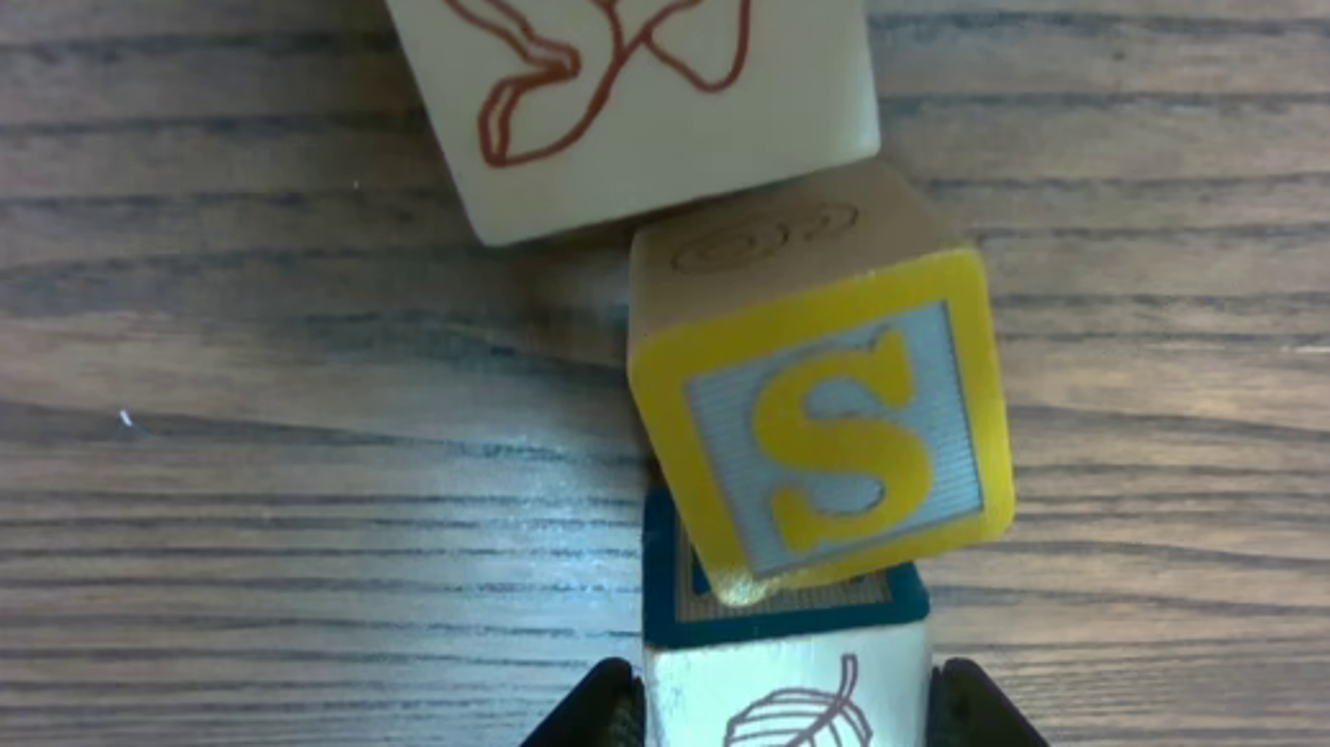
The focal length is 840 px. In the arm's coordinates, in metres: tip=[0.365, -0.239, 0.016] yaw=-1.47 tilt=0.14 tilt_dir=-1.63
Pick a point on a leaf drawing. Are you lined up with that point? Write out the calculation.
Leaf drawing: pixel (799, 738)
Going straight down, the gripper lands at: (767, 704)
Error right in the image ≈ 0.002 m
Error up in the image ≈ 0.002 m
Image right, in the arm's axes = (cos(yaw), sin(yaw)) = (cos(-1.47), sin(-1.47)) = (0.101, -0.995)
Image up, in the arm's axes = (-sin(yaw), cos(yaw)) = (0.995, 0.101)
Move = error right × image right + error up × image up = 0.002 × (0.101, -0.995) + 0.002 × (0.995, 0.101) = (0.002, -0.002) m
Goal = tip + move = (0.365, -0.239) + (0.002, -0.002) = (0.367, -0.241) m
Length of the move = √(0.002² + (-0.002)²) = 0.003 m
Lined up (within 0.02 m)? 0.003 < 0.02, so yes
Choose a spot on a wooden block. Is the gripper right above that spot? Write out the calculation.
Wooden block: pixel (645, 75)
Going straight down, the gripper lands at: (767, 704)
Error right in the image ≈ -0.010 m
Error up in the image ≈ 0.067 m
Image right, in the arm's axes = (cos(yaw), sin(yaw)) = (cos(-1.47), sin(-1.47)) = (0.101, -0.995)
Image up, in the arm's axes = (-sin(yaw), cos(yaw)) = (0.995, 0.101)
Move = error right × image right + error up × image up = -0.010 × (0.101, -0.995) + 0.067 × (0.995, 0.101) = (0.066, 0.017) m
Goal = tip + move = (0.365, -0.239) + (0.066, 0.017) = (0.431, -0.222) m
Length of the move = √(0.066² + 0.017²) = 0.068 m
Lined up (within 0.02 m)? 0.068 ≥ 0.02, so no
